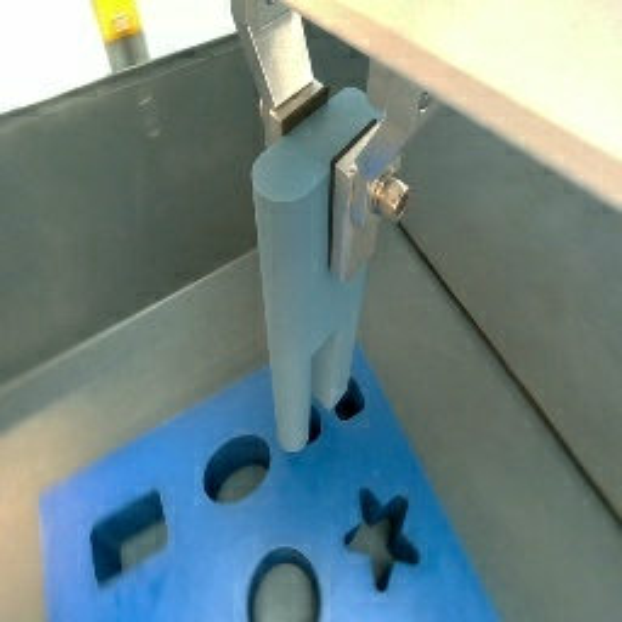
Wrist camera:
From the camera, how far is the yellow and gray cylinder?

It's roughly 0.300 meters from the lens.

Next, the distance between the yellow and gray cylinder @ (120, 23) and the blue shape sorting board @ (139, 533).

It's about 0.294 meters.

